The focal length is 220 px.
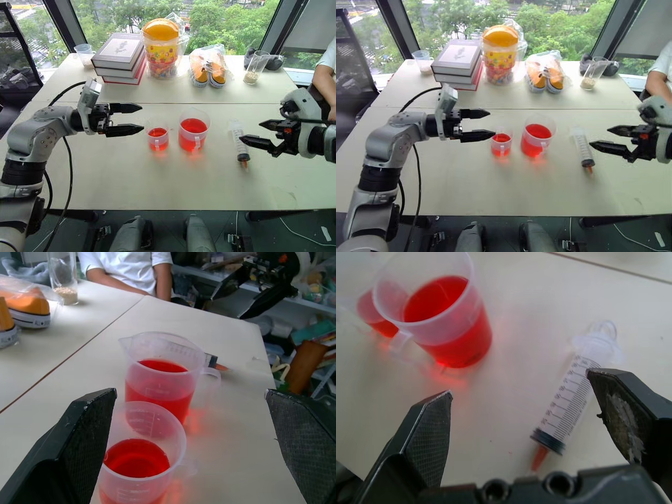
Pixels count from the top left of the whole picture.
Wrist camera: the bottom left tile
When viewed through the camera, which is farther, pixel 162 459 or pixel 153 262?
pixel 153 262

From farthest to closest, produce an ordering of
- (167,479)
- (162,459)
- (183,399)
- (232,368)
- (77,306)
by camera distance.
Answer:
(77,306), (232,368), (183,399), (162,459), (167,479)

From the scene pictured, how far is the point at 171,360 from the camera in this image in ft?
0.924

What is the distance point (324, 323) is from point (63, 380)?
5.035 ft

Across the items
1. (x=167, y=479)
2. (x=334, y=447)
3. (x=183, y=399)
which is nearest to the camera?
(x=334, y=447)

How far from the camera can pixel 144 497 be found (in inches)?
6.10

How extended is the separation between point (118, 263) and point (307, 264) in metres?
0.830

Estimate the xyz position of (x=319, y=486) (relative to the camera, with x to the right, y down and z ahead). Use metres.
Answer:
(0.046, 0.033, 0.064)

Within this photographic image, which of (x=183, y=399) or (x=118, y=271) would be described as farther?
(x=118, y=271)

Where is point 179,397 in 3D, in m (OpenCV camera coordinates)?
(0.013, 0.022, 0.244)

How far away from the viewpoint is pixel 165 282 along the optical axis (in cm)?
94.3

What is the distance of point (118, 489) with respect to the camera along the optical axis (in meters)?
0.145

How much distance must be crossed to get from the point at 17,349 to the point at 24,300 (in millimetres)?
89

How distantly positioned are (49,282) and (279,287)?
22.11 inches

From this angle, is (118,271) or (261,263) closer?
(261,263)

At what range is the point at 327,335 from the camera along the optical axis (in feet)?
4.165

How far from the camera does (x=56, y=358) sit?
1.175ft

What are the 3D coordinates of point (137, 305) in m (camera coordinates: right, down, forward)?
(-0.087, -0.208, 0.620)

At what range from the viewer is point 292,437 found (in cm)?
7.8

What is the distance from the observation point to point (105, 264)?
0.937 meters

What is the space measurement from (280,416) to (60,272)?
0.561m

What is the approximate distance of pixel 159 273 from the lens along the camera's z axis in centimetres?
93.5

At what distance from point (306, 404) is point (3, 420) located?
0.990 feet
